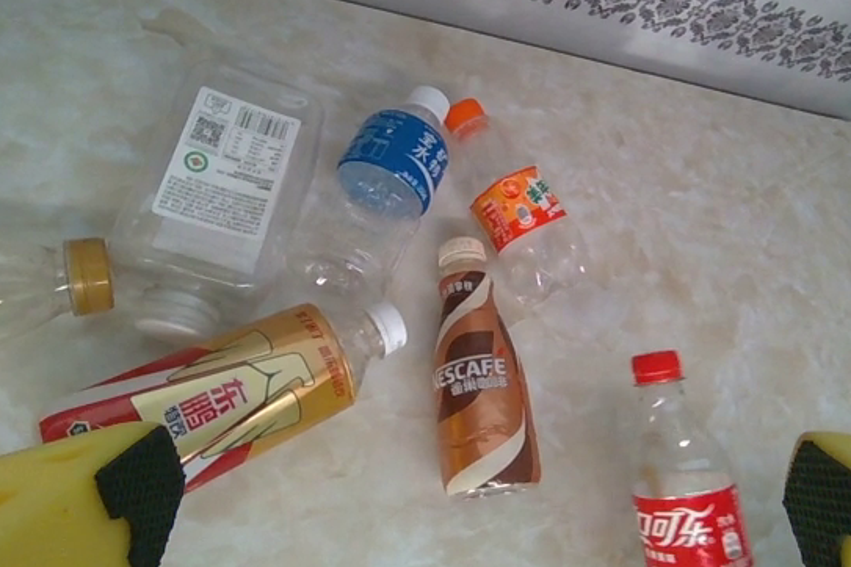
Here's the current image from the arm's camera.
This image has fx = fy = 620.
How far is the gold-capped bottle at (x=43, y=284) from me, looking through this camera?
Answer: 12.0 inches
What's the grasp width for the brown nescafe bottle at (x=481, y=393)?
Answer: 2.0 inches
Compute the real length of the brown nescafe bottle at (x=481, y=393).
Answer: 6.3 inches
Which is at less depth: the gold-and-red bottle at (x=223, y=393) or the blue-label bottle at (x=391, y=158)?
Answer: The gold-and-red bottle
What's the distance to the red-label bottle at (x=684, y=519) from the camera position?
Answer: 13.8 inches
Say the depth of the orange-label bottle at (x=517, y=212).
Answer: 16.5 inches
